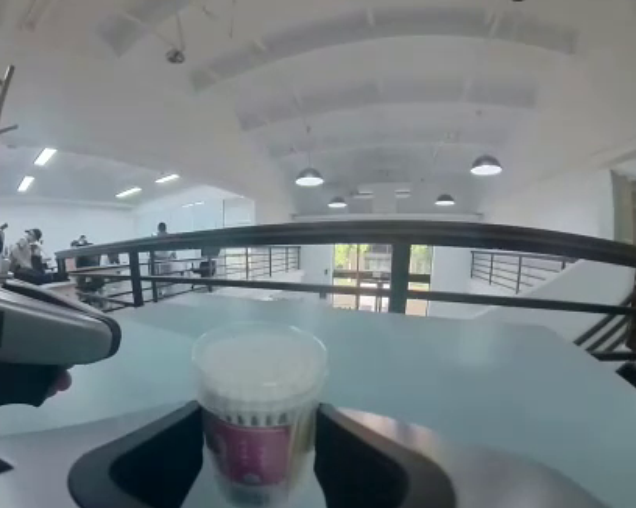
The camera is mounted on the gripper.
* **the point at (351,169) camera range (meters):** 6.3
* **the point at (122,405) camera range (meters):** 0.2
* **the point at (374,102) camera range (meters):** 4.2
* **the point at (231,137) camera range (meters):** 4.7
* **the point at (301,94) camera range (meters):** 4.1
